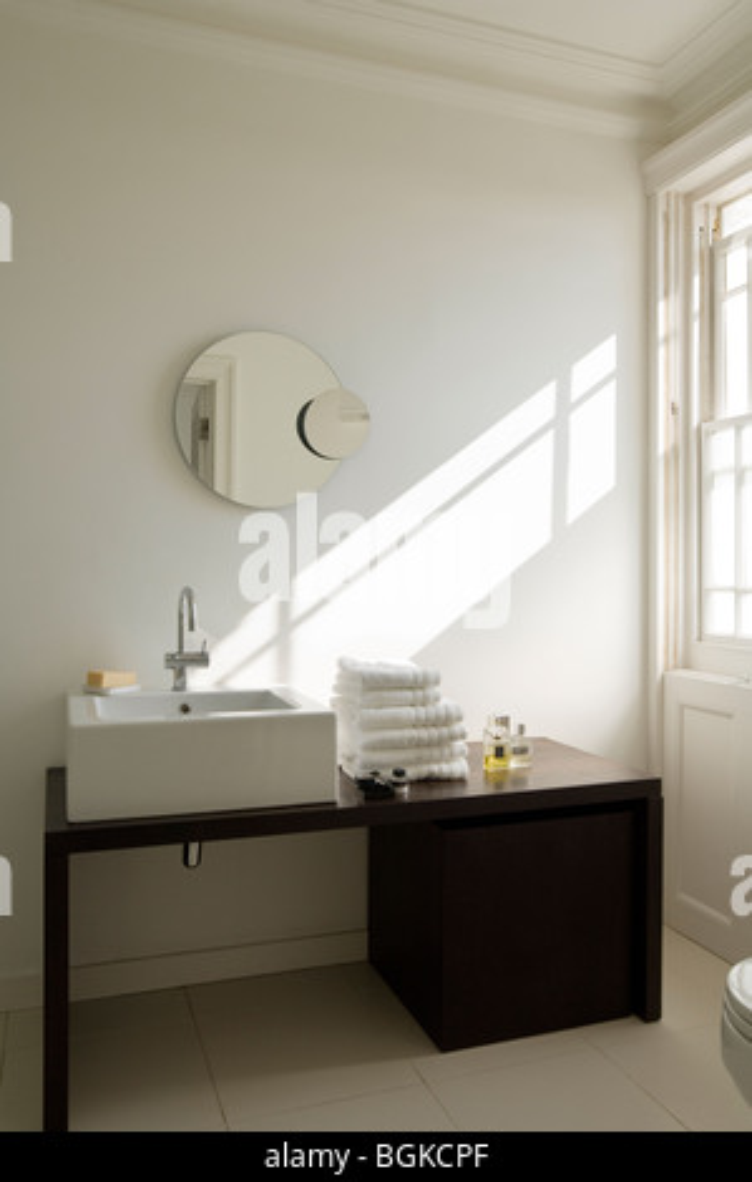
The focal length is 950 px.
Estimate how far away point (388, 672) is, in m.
2.322
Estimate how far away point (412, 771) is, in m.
2.322
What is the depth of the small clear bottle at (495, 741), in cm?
242.4
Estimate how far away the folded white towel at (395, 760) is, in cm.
230.7
